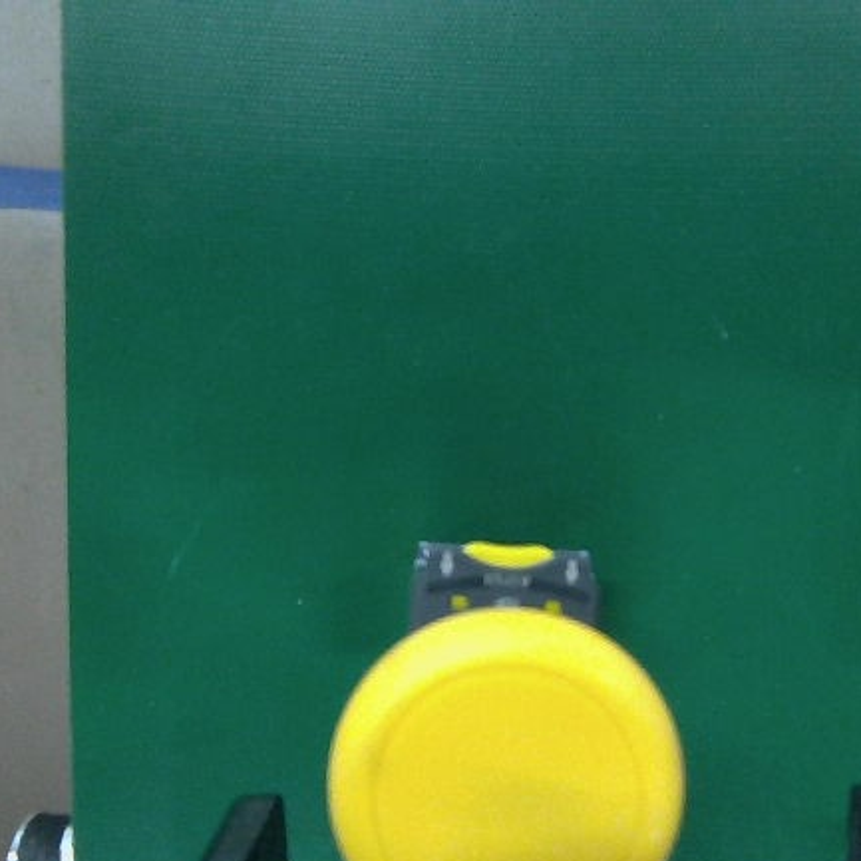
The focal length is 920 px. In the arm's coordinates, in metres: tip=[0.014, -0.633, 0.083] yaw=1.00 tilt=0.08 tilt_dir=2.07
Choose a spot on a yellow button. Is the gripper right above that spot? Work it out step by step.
Yellow button: at (504, 778)
Spot straight below the gripper: (561, 810)
Error right in the image ≈ -0.011 m
Error up in the image ≈ 0.018 m
Image right, in the arm's axes = (cos(yaw), sin(yaw)) = (cos(1.00), sin(1.00)) = (0.540, 0.841)
Image up, in the arm's axes = (-sin(yaw), cos(yaw)) = (-0.841, 0.540)
Move = error right * image right + error up * image up = -0.011 * (0.540, 0.841) + 0.018 * (-0.841, 0.540) = (-0.021, 0.000) m
Target = tip + move = (0.014, -0.633) + (-0.021, 0.000) = (-0.007, -0.633) m
Distance to move = sqrt((-0.021)^2 + 0.000^2) = 0.021 m
Lined up (within 0.02 m)? 0.021 >= 0.02, so no
